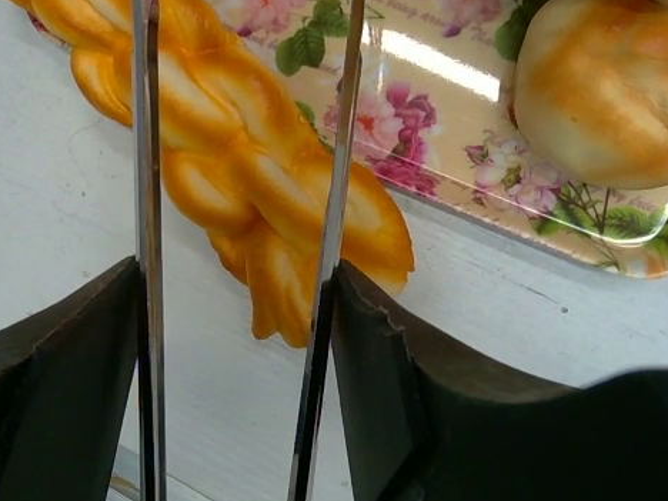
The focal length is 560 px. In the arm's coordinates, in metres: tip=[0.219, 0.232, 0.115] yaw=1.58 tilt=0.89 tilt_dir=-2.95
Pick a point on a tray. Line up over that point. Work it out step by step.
Tray: at (431, 60)
Going straight down, the gripper lands at: (280, 252)
Error right in the picture ≈ 0.056 m
Error up in the picture ≈ 0.076 m
Picture right, in the arm's axes = (cos(yaw), sin(yaw)) = (cos(1.58), sin(1.58)) = (-0.009, 1.000)
Picture up, in the arm's axes = (-sin(yaw), cos(yaw)) = (-1.000, -0.009)
Move = error right · picture right + error up · picture up = 0.056 · (-0.009, 1.000) + 0.076 · (-1.000, -0.009) = (-0.077, 0.055) m
Target = tip + move = (0.219, 0.232) + (-0.077, 0.055) = (0.142, 0.287) m
Length of the move = √((-0.077)² + 0.055²) = 0.095 m
Lined up before the move (within 0.02 m)? 0.095 ≥ 0.02, so no
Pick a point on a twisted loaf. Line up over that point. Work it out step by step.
Twisted loaf: at (231, 160)
Going straight down, the gripper lands at: (280, 252)
Error right in the picture ≈ -0.018 m
Error up in the picture ≈ 0.034 m
Picture right, in the arm's axes = (cos(yaw), sin(yaw)) = (cos(1.58), sin(1.58)) = (-0.009, 1.000)
Picture up, in the arm's axes = (-sin(yaw), cos(yaw)) = (-1.000, -0.009)
Move = error right · picture right + error up · picture up = -0.018 · (-0.009, 1.000) + 0.034 · (-1.000, -0.009) = (-0.034, -0.018) m
Target = tip + move = (0.219, 0.232) + (-0.034, -0.018) = (0.185, 0.214) m
Length of the move = √((-0.034)² + (-0.018)²) = 0.038 m
Lined up before the move (within 0.02 m)? 0.038 ≥ 0.02, so no
